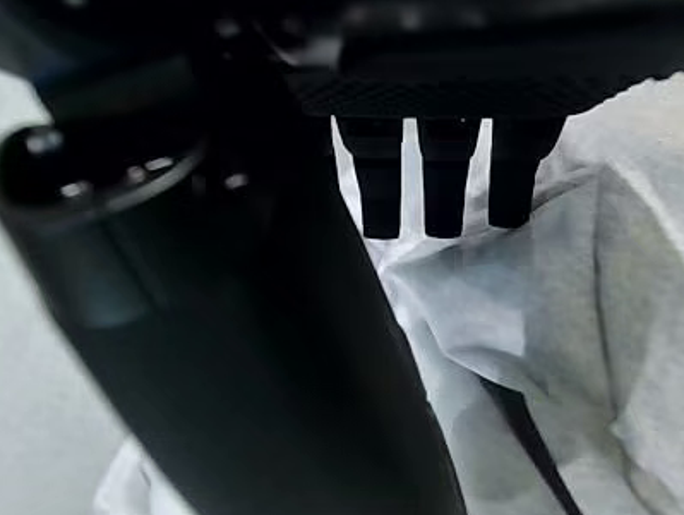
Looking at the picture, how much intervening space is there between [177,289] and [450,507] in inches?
2.47

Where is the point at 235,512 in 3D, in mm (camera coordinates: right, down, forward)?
(-15, 36, 76)

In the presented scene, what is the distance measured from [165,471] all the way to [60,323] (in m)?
0.025

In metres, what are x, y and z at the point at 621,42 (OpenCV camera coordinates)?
(0.033, -0.025, 0.057)

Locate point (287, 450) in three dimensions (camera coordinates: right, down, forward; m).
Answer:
(-0.007, 0.025, 0.070)

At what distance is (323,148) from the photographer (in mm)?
69

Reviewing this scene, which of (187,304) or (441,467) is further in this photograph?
(441,467)

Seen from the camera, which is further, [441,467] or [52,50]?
[441,467]

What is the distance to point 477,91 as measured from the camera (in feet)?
0.221

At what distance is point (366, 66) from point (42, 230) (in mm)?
38

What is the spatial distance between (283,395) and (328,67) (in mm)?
40

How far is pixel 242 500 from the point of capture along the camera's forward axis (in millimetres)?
75

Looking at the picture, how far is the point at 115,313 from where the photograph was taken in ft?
0.196

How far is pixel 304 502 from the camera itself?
0.075m

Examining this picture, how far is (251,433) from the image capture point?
6.8 centimetres

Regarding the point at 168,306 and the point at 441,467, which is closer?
the point at 168,306

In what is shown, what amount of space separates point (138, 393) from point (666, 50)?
76 millimetres

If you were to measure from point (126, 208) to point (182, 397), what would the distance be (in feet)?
0.081

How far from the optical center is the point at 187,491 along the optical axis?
7.5 cm

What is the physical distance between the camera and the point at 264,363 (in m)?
0.063

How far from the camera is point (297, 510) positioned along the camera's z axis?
75 mm
